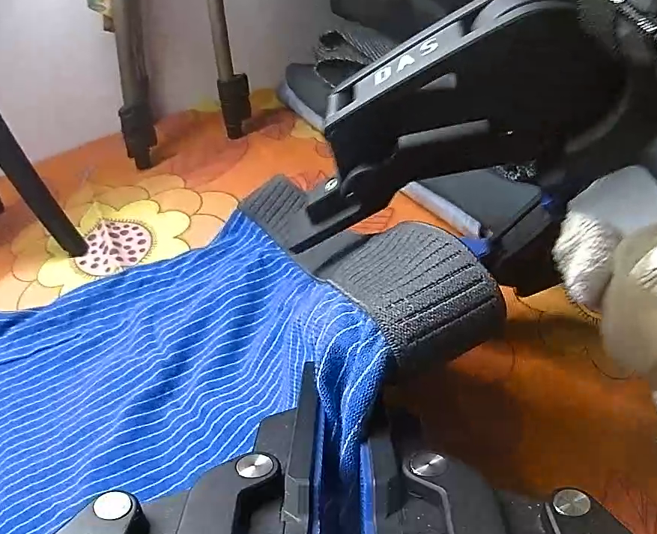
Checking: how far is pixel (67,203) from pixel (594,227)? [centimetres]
Looks like 33 centimetres.
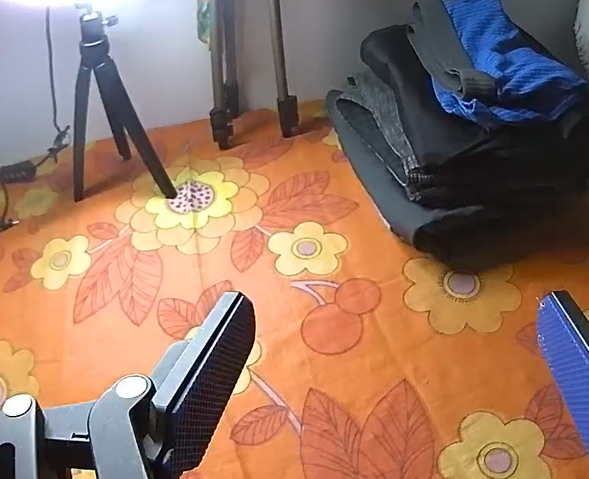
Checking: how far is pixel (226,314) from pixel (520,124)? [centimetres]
Looks like 30 centimetres.
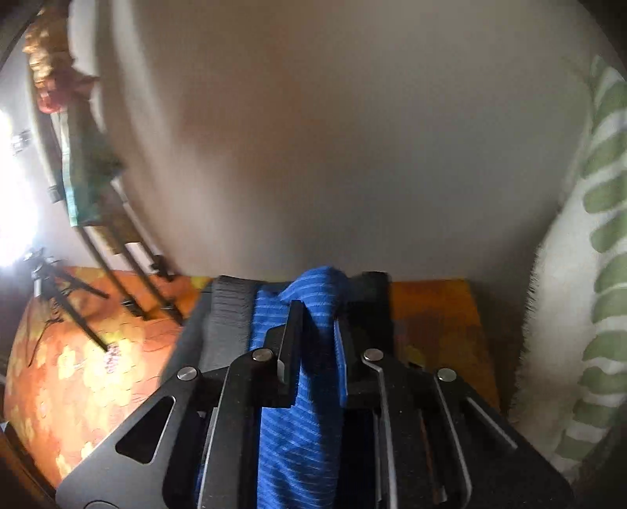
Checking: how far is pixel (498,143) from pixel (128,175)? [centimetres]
Looks like 41 centimetres.
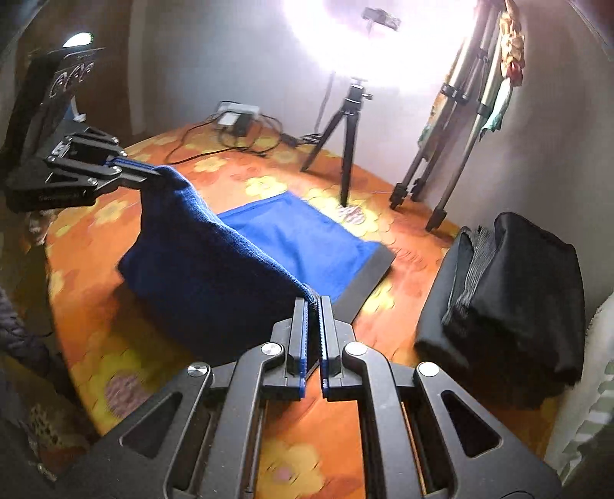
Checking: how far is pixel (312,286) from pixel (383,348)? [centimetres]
Looks like 11 centimetres.
